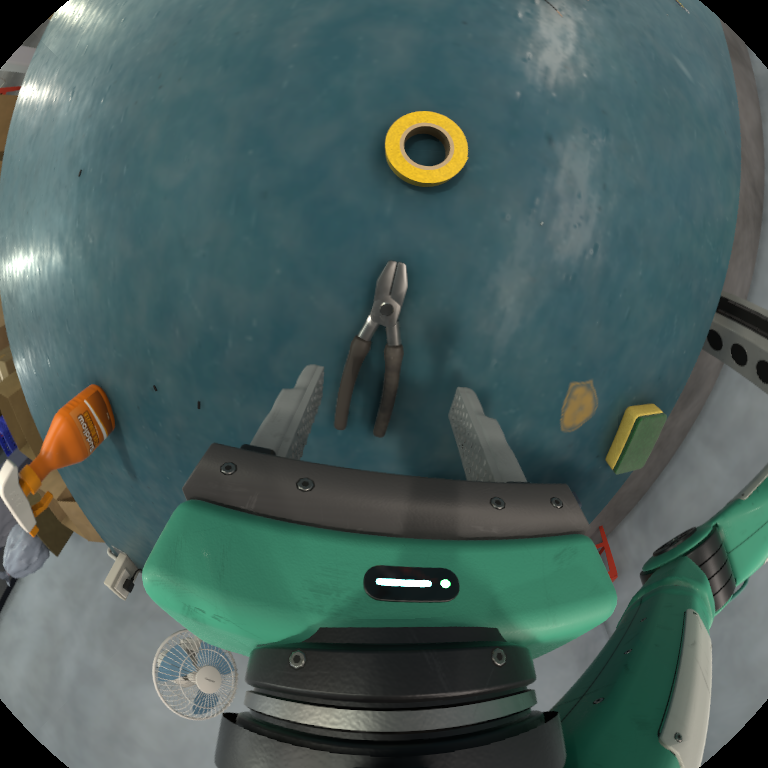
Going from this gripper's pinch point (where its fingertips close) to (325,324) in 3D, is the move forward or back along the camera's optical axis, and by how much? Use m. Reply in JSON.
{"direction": "forward", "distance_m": 0.094}

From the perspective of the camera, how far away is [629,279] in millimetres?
225

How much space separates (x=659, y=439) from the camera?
131.4 cm

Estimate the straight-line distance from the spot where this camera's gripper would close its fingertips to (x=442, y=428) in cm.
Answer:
16.4

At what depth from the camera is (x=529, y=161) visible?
184mm

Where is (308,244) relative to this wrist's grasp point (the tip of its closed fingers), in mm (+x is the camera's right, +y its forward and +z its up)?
(-66, 61, 121)

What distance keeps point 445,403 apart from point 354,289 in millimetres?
142

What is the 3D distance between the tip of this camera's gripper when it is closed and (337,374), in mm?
128

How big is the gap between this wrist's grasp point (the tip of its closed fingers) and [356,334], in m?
0.113

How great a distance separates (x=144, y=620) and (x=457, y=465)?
2.102 m

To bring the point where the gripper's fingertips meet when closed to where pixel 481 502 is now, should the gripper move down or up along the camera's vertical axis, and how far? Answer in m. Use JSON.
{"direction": "down", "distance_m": 0.027}

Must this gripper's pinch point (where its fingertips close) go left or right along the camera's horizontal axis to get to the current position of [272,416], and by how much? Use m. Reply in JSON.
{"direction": "left", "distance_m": 0.046}

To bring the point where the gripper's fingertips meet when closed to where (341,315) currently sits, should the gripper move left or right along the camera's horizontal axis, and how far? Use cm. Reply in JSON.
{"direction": "left", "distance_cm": 4.0}

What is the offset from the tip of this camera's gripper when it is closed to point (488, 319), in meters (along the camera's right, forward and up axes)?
(0.091, 0.090, 0.063)

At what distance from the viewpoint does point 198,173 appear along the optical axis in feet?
0.613

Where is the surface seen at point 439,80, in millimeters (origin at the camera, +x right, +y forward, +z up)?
(46, 152, 250)

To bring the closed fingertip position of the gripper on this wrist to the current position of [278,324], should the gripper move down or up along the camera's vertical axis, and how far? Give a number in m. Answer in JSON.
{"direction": "up", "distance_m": 0.059}

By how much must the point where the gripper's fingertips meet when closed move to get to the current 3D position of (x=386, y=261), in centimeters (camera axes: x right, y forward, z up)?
(-0.1, 6.8, 10.5)

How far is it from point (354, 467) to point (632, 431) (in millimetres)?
354

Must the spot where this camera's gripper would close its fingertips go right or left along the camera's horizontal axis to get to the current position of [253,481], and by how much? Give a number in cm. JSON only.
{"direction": "left", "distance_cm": 3.5}
